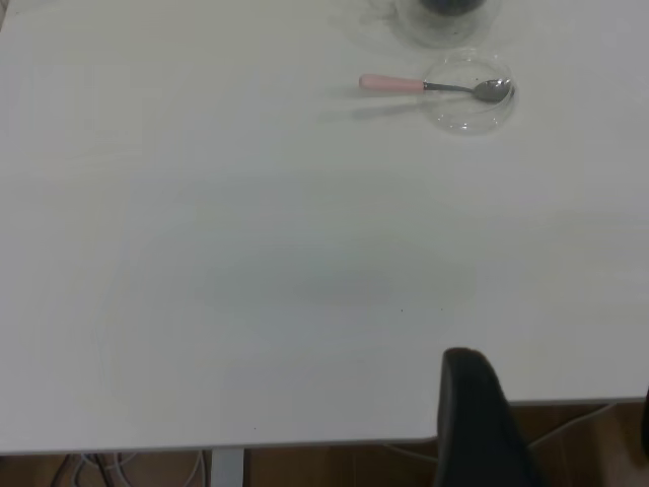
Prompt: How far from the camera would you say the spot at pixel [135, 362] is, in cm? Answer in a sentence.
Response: The spot at pixel [135, 362] sits 47.3 cm from the camera.

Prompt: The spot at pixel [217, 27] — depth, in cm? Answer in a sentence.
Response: Measured from the camera, the spot at pixel [217, 27] is 62.0 cm away.

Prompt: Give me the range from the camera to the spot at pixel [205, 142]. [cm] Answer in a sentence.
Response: The spot at pixel [205, 142] is at a depth of 56.0 cm.

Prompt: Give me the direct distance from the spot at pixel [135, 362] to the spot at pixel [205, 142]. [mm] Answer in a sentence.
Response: The vector from the spot at pixel [135, 362] to the spot at pixel [205, 142] has a length of 205 mm.

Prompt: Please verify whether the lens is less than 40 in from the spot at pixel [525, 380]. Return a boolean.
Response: True

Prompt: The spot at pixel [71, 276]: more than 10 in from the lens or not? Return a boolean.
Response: True

